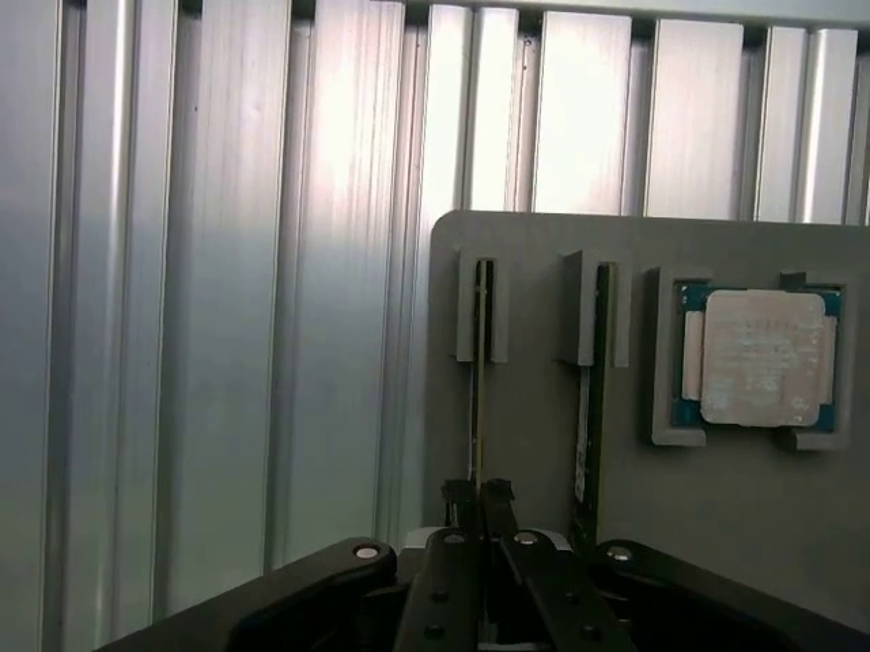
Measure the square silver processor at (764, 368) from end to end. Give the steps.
True span ≈ 4.3 cm
Opposite edges: (762, 425), (769, 291)
Span in pixels = √((769 − 762)² + (425 − 291)²) = 134 px
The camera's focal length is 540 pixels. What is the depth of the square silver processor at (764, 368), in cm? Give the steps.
Depth = focal length × true span ÷ span in pixels = 540 × 4.3 ÷ 134 = 17.3 cm
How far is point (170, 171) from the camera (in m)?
0.187
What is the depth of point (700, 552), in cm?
18.3
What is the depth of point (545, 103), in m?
0.187
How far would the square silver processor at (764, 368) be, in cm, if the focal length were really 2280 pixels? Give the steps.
Depth = focal length × true span ÷ span in pixels = 2280 × 4.3 ÷ 134 = 73.2 cm
